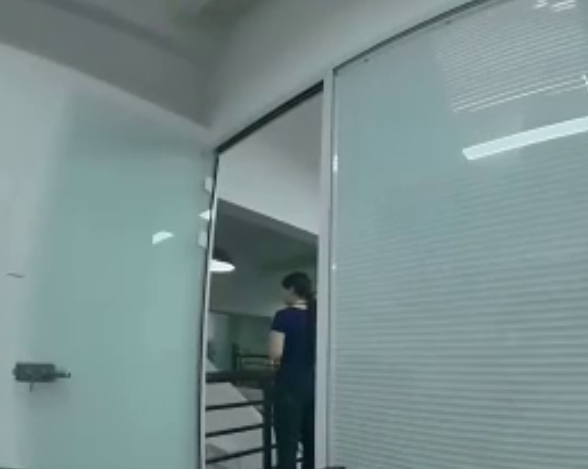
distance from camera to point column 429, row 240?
41.9 in
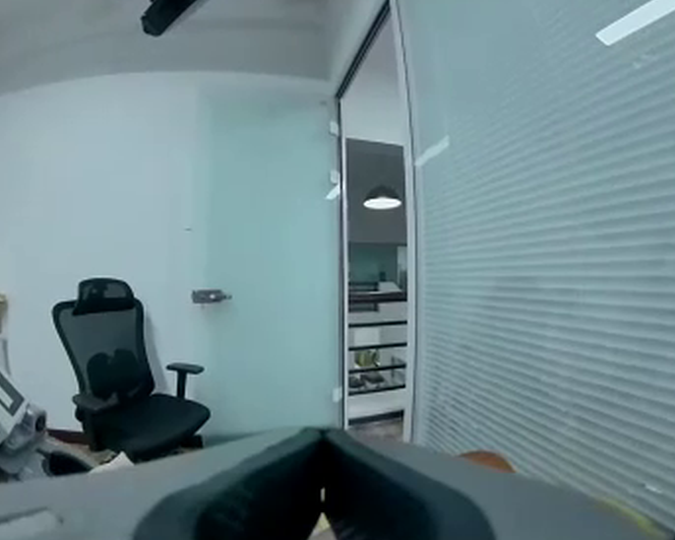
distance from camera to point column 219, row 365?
71.0 in
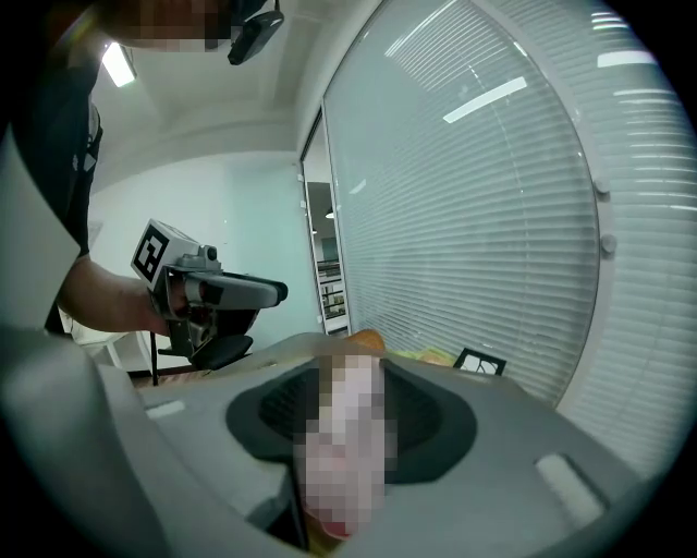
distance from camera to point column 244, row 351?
52.9 in
